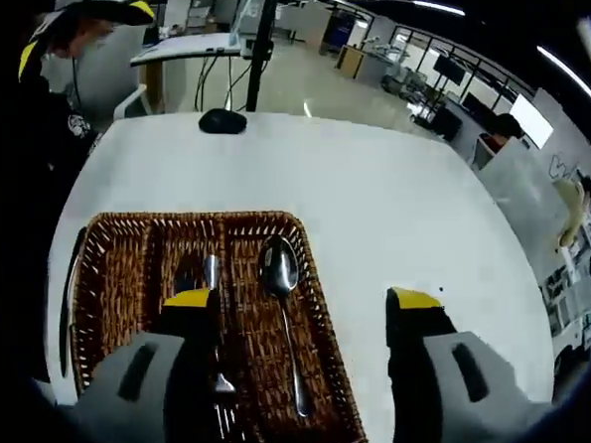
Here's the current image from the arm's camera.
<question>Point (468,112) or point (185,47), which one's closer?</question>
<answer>point (185,47)</answer>
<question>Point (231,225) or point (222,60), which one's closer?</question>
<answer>point (231,225)</answer>
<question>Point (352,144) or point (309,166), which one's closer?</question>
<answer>point (309,166)</answer>
